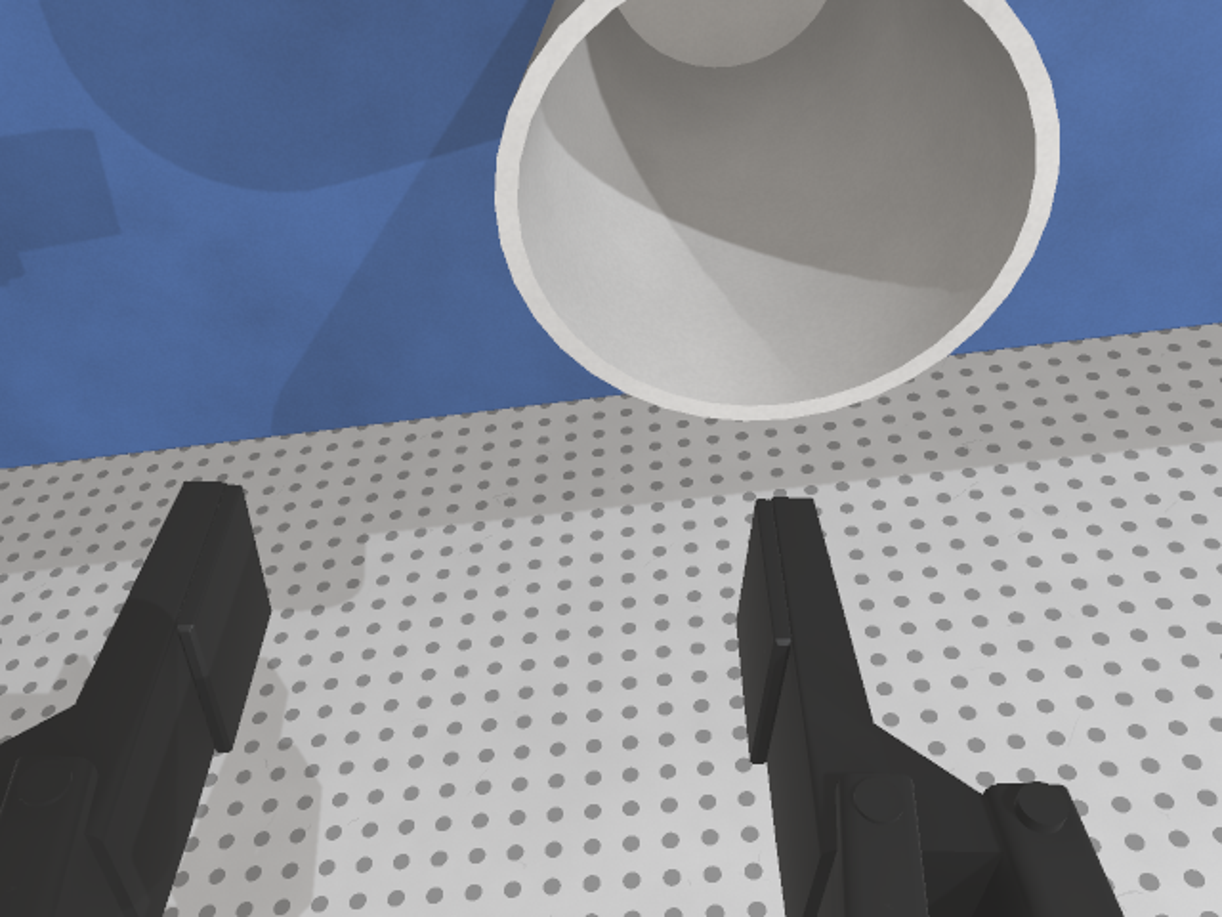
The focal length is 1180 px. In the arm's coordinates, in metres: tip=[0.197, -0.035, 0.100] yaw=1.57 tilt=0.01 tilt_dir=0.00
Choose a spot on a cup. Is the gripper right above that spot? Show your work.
Cup: pixel (774, 191)
Spot straight below the gripper: (548, 80)
Error right in the picture ≈ 0.043 m
Error up in the picture ≈ 0.002 m
Picture right, in the arm's axes = (cos(yaw), sin(yaw)) = (cos(1.57), sin(1.57)) = (0.001, 1.000)
Picture up, in the arm's axes = (-sin(yaw), cos(yaw)) = (-1.000, 0.001)
Move = error right × picture right + error up × picture up = 0.043 × (0.001, 1.000) + 0.002 × (-1.000, 0.001) = (-0.002, 0.043) m
New position = tip + move = (0.197, -0.035) + (-0.002, 0.043) = (0.195, 0.008) m
Length of the move = √((-0.002)² + 0.043²) = 0.043 m
Lined up (within 0.02 m)? 0.043 ≥ 0.02, so no
